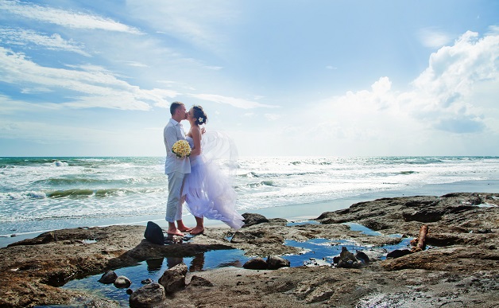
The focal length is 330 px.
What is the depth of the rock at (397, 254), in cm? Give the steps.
Endpoints: (386, 256), (411, 251)
True span ≈ 36.9 cm
Span in the image = √((411 - 386)² + (256 - 251)²) = 25 px
Distance = focal length · true span / span in the image = 330 · 36.9 / 25 = 487.1 cm
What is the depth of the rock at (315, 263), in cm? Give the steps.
Endpoints: (303, 263), (330, 263)
True span ≈ 39.2 cm
Span in the image = 330 - 303 = 27 px
Distance = focal length · true span / span in the image = 330 · 39.2 / 27 = 479.1 cm
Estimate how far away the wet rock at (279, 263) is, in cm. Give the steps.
Endpoints: (266, 262), (290, 262)
True span ≈ 32.9 cm
Span in the image = 290 - 266 = 24 px
Distance = focal length · true span / span in the image = 330 · 32.9 / 24 = 452.4 cm
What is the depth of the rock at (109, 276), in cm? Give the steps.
Endpoints: (100, 277), (117, 277)
True span ≈ 21.0 cm
Span in the image = 117 - 100 = 17 px
Distance = focal length · true span / span in the image = 330 · 21.0 / 17 = 407.6 cm
